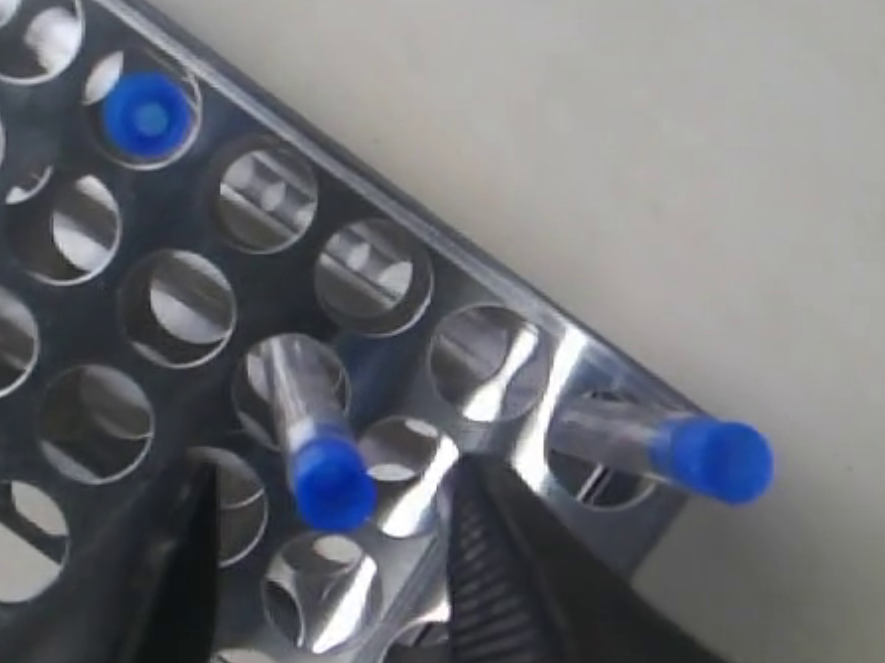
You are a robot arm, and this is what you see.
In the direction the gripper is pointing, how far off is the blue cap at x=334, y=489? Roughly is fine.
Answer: 2 cm.
